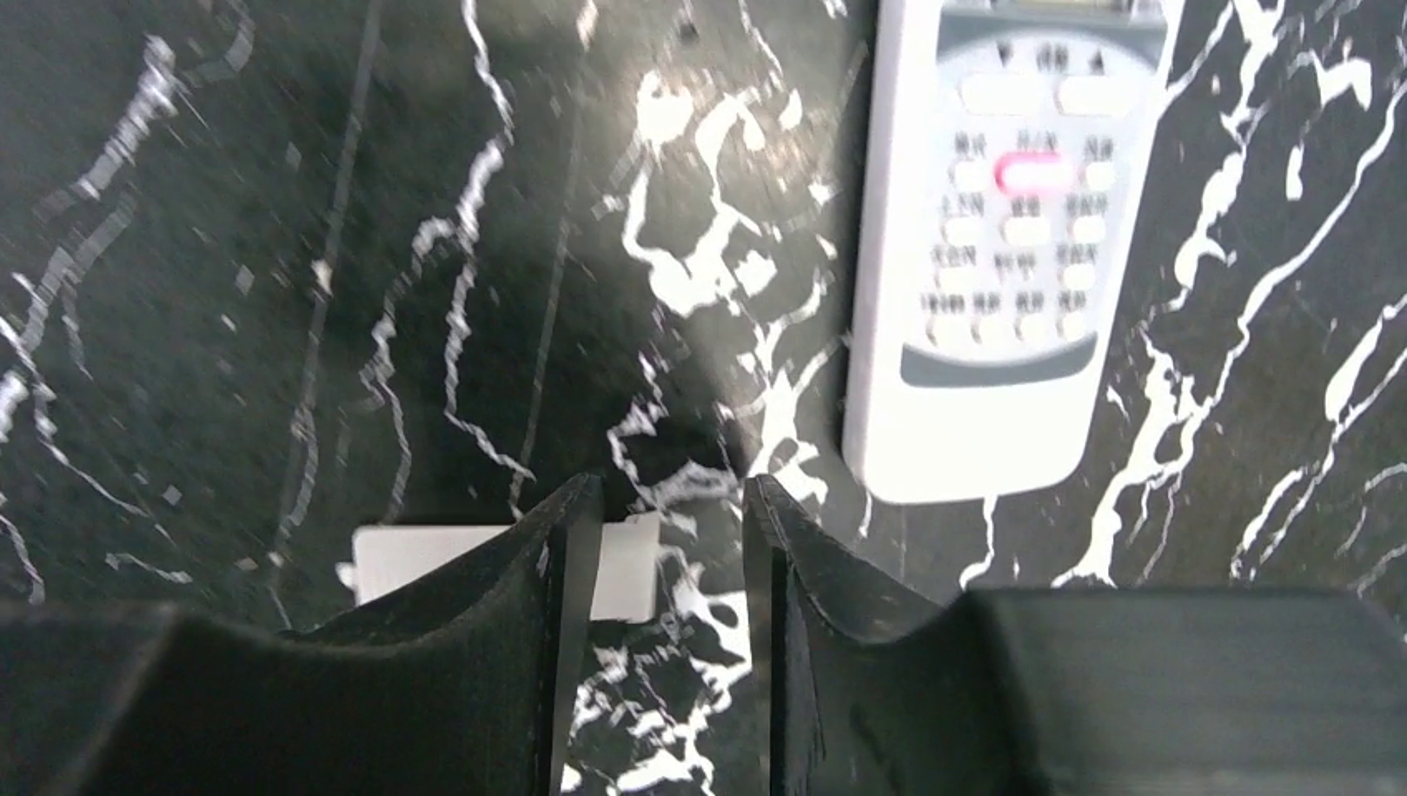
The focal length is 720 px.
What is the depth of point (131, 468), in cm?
13.0
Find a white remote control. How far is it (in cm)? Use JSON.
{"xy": [1017, 82], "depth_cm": 12.4}
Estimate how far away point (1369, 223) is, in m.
0.17
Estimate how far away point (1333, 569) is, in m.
0.22
